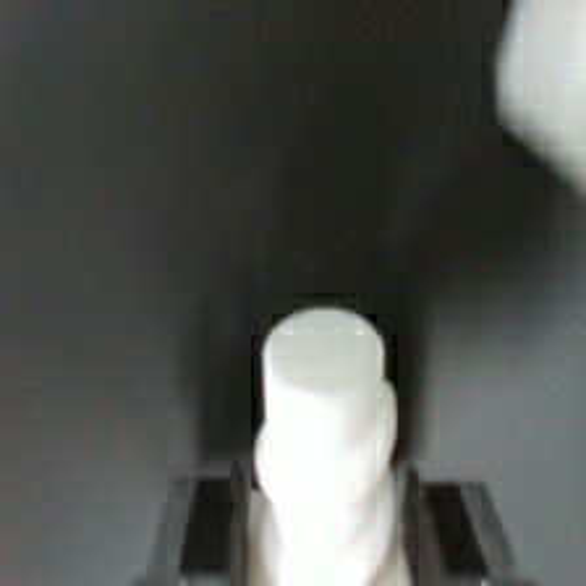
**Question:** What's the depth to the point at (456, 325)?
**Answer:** 101 millimetres or so.

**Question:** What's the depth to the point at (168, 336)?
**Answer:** 96 millimetres or so.

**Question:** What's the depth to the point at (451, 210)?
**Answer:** 95 millimetres or so.

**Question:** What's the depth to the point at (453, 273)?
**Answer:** 99 millimetres or so.

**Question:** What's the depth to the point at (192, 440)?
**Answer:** 103 millimetres or so.

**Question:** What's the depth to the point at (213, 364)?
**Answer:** 98 millimetres or so.

